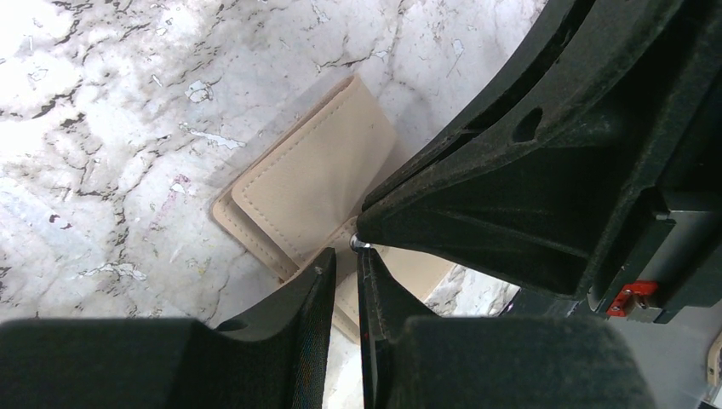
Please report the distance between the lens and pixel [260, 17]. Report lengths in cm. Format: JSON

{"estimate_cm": 13.7}

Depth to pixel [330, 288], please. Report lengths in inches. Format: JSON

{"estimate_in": 5.1}

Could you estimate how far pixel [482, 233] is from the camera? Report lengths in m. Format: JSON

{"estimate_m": 0.128}

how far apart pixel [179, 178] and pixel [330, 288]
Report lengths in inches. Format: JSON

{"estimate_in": 2.6}

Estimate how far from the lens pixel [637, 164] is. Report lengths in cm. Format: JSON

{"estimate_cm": 7.8}

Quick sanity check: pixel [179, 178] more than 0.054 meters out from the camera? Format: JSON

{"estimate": true}

